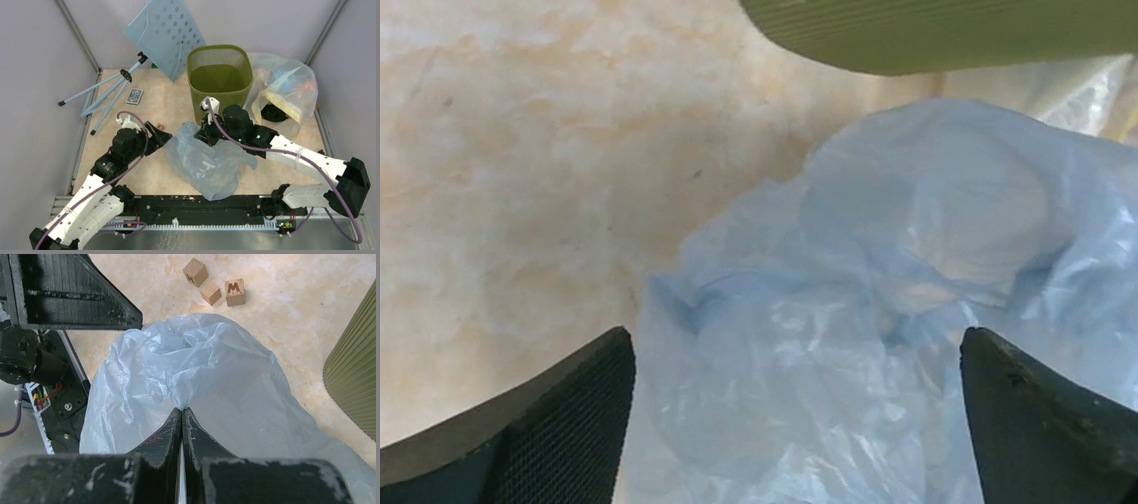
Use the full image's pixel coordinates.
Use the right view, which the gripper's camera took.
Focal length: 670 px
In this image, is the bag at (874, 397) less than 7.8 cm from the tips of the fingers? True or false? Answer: True
